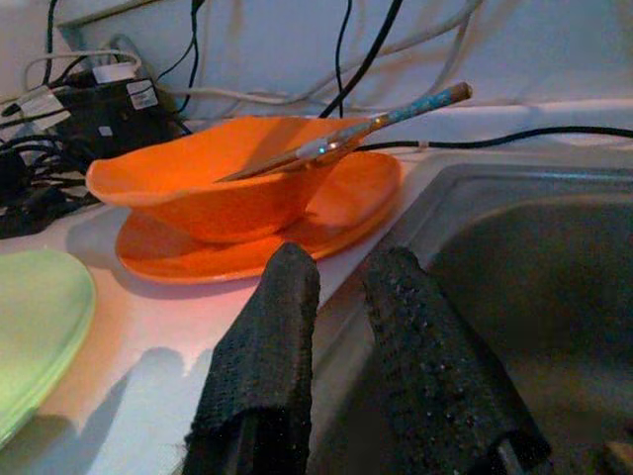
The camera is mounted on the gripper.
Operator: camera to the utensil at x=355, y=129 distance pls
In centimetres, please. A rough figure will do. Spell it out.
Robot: twenty-two centimetres
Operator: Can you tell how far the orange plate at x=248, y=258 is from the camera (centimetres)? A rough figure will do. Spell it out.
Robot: twenty-five centimetres
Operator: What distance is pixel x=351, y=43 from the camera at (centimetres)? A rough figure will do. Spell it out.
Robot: thirty-nine centimetres
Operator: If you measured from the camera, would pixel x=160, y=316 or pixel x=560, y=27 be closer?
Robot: pixel x=160, y=316
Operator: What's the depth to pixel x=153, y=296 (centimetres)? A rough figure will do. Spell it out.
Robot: twenty-four centimetres
